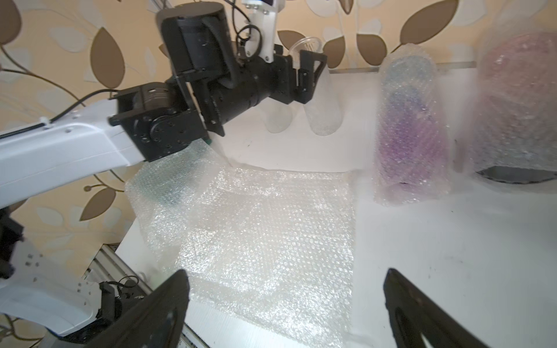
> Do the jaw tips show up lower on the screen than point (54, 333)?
No.
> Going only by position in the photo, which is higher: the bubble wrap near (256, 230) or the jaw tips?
The bubble wrap near (256, 230) is higher in the photo.
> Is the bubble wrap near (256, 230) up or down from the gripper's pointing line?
For pointing at the bubble wrap near (256, 230), the required vertical shift in the gripper's own frame is down.
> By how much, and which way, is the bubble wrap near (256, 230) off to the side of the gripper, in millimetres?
The sideways correction needed to align the end effector with the bubble wrap near (256, 230) is 60 millimetres to the left.
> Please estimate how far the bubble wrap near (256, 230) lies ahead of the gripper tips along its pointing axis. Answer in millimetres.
Along the gripper's pointing direction, the bubble wrap near (256, 230) lies ahead of the fingertips by 288 millimetres.
